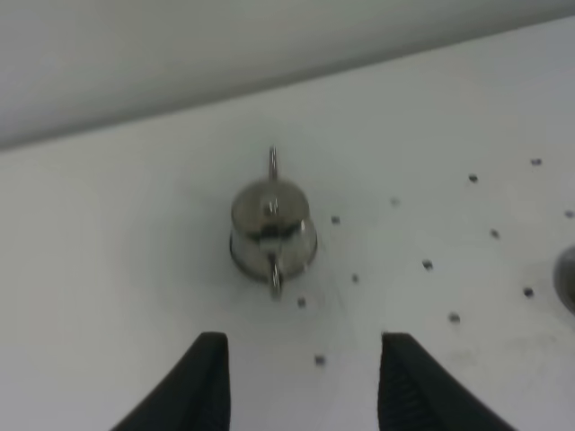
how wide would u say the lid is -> approximately 7cm
